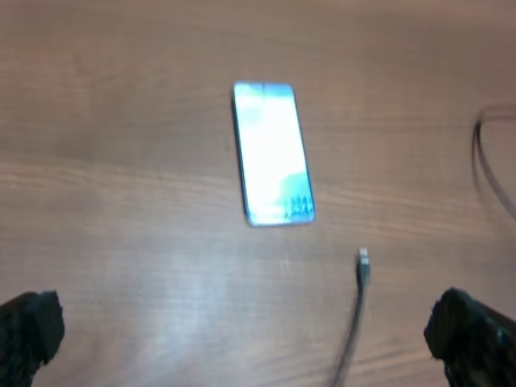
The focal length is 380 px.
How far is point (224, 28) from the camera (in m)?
0.468
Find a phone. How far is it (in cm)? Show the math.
Position in the image: (274, 173)
Opposite edges: (239, 156), (303, 148)
Size in pixels = √((303 − 239)² + (156 − 148)²) = 64 px
True size ≈ 7.4 cm
Distance = focal length × true size / size in pixels = 380 × 7.4 / 64 = 43.9 cm
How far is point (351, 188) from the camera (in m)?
0.426
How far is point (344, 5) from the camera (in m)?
0.535
